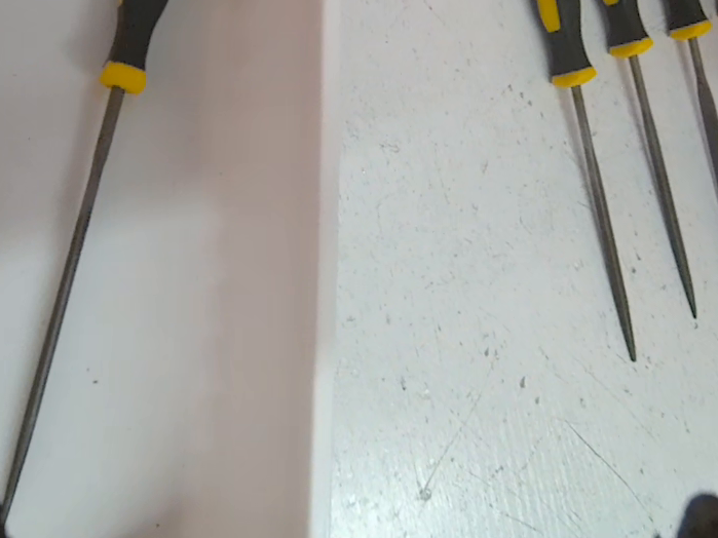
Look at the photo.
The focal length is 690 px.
### How far off is the point at x=420, y=536 from whoever took this picture? Round it.
Approximately 26 cm

### Give me the range from the camera to the point at x=187, y=420. Round it.
Approximately 22 cm

### In terms of depth, which comes first from the camera: the point at x=40, y=318 or the point at x=349, y=386?
The point at x=40, y=318

